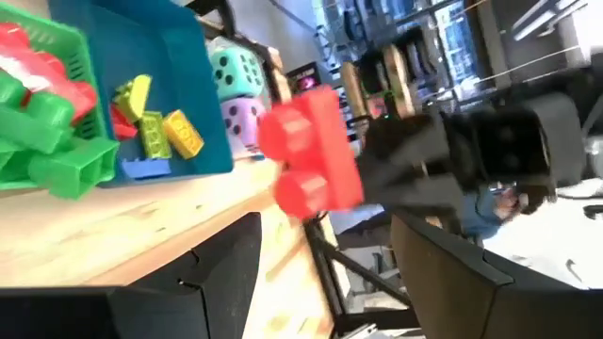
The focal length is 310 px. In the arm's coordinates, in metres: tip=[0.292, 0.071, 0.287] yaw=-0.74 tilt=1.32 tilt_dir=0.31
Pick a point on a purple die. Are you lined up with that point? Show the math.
Purple die: pixel (243, 119)
Going straight down, the gripper lands: left of the picture
Error right in the picture ≈ 0.170 m
Error up in the picture ≈ 0.324 m
Picture right, in the arm's axes = (cos(yaw), sin(yaw)) = (cos(-0.74), sin(-0.74)) = (0.738, -0.674)
Picture up, in the arm's axes = (-sin(yaw), cos(yaw)) = (0.674, 0.738)
Move = error right × picture right + error up × picture up = 0.170 × (0.738, -0.674) + 0.324 × (0.674, 0.738) = (0.344, 0.125) m
New position = tip + move = (0.292, 0.071) + (0.344, 0.125) = (0.636, 0.196) m
Distance to move = √(0.344² + 0.125²) = 0.366 m
Lined up (within 0.02 m)? 0.366 ≥ 0.02, so no
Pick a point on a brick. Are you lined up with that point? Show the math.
Brick: pixel (306, 169)
Going straight down, the gripper lands: left of the picture
Error right in the picture ≈ 0.018 m
Error up in the picture ≈ 0.045 m
Picture right, in the arm's axes = (cos(yaw), sin(yaw)) = (cos(-0.74), sin(-0.74)) = (0.738, -0.674)
Picture up, in the arm's axes = (-sin(yaw), cos(yaw)) = (0.674, 0.738)
Move = error right × picture right + error up × picture up = 0.018 × (0.738, -0.674) + 0.045 × (0.674, 0.738) = (0.044, 0.021) m
New position = tip + move = (0.292, 0.071) + (0.044, 0.021) = (0.336, 0.092) m
Distance to move = √(0.044² + 0.021²) = 0.049 m
Lined up (within 0.02 m)? 0.049 ≥ 0.02, so no
